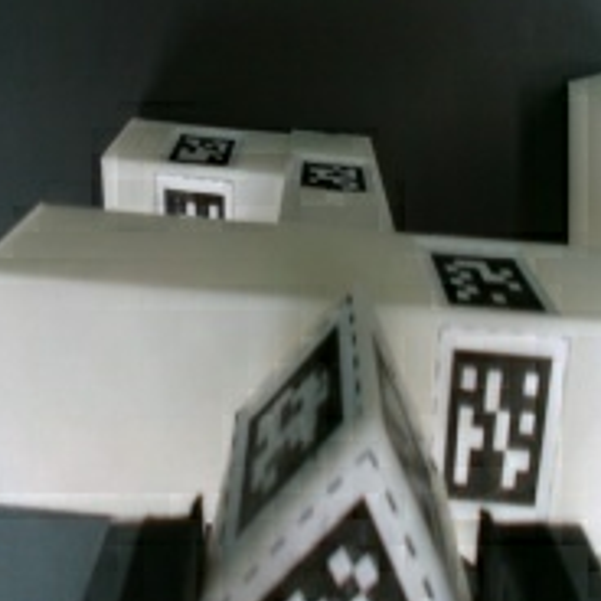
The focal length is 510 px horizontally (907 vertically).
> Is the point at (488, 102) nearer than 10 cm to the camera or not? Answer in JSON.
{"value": false}
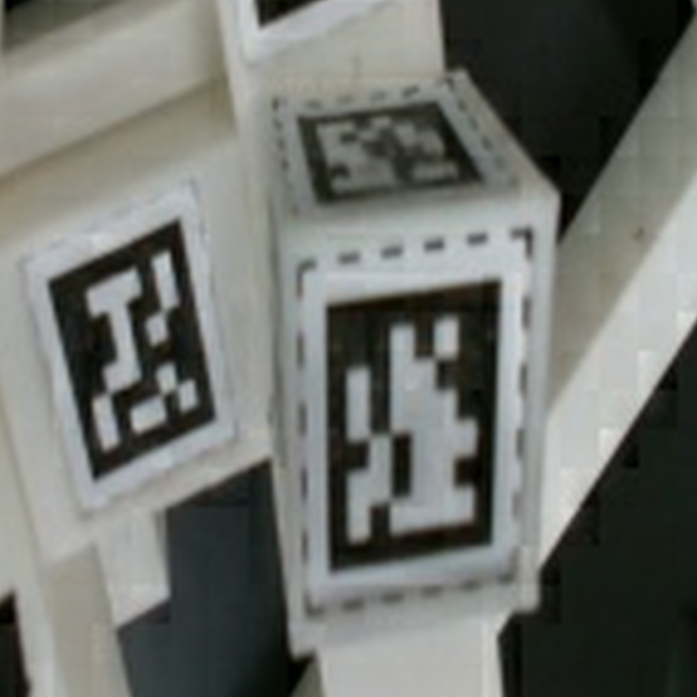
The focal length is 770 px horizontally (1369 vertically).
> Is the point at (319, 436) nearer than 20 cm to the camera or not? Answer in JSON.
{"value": true}
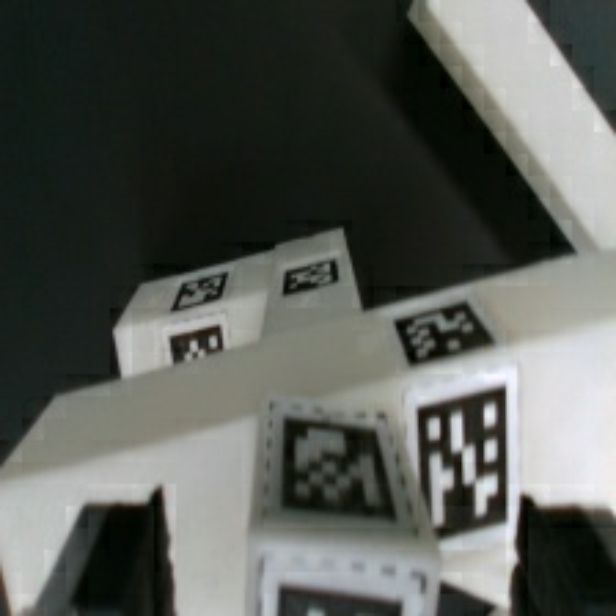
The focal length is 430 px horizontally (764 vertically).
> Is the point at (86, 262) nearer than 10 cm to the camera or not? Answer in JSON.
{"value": false}
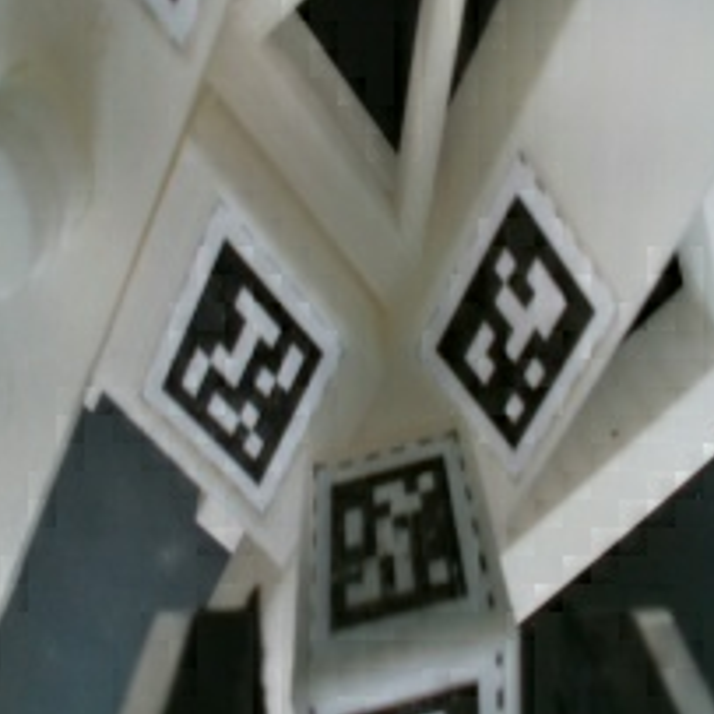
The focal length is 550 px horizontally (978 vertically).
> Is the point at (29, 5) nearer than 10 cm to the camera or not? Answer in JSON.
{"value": true}
